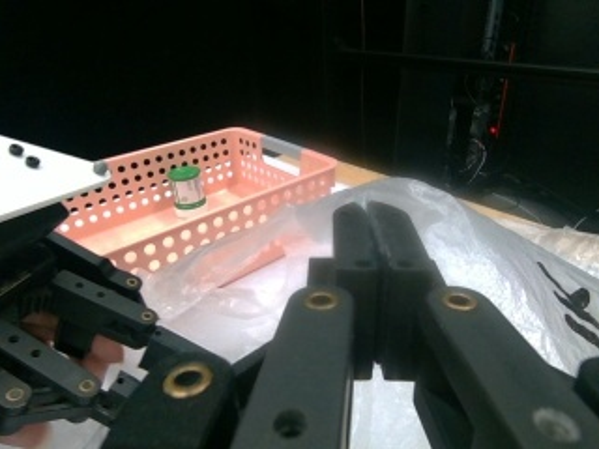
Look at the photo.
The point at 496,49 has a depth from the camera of 174 centimetres.
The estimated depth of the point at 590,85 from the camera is 84 centimetres.
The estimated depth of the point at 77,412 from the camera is 17 centimetres.
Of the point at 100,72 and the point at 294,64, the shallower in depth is the point at 100,72.
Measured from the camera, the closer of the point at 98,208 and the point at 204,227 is the point at 204,227.
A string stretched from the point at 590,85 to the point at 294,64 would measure 95 centimetres.
